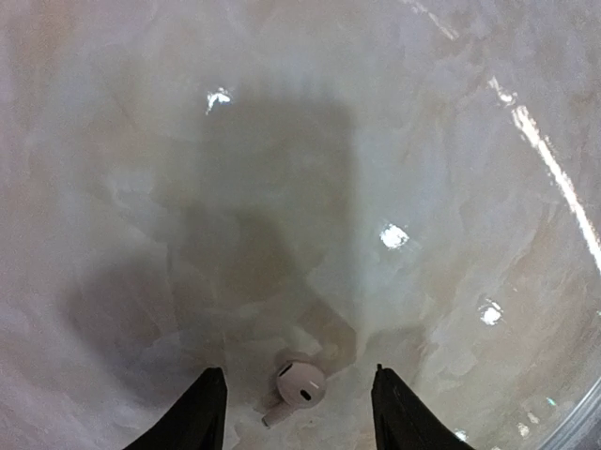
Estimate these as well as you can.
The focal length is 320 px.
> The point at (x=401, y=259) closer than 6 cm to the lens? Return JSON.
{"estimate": false}
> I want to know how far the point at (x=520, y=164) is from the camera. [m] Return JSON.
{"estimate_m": 0.094}
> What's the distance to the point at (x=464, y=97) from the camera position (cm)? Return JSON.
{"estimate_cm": 8.5}
